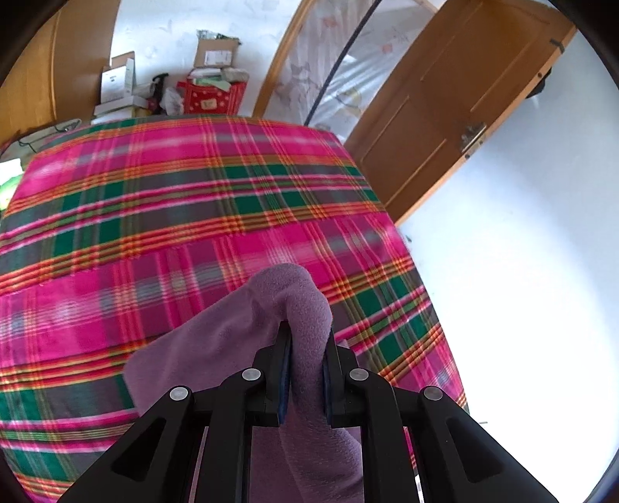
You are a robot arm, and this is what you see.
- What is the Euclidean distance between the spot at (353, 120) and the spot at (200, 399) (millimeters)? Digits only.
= 2044
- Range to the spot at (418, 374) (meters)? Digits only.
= 0.313
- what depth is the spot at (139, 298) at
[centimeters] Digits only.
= 21.4
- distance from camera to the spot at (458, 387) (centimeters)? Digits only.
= 33.2
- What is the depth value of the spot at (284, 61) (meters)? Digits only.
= 0.946
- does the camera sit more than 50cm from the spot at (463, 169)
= Yes.
